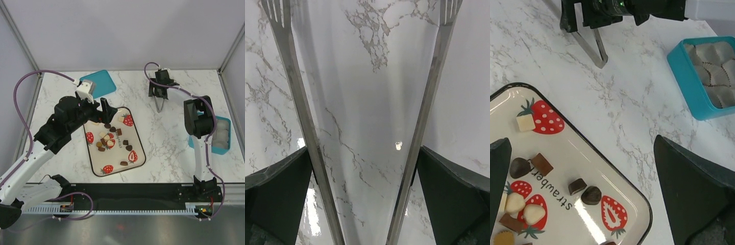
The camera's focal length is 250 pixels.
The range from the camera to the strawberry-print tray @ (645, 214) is 45.2 centimeters.
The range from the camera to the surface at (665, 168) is 13.6 centimeters.
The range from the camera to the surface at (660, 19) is 67.6 centimeters.
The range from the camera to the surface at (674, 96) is 59.3 centimeters.
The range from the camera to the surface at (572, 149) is 45.2 centimeters.
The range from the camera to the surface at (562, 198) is 41.7 centimeters.
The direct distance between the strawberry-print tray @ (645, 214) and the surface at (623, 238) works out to 5.5 centimeters.
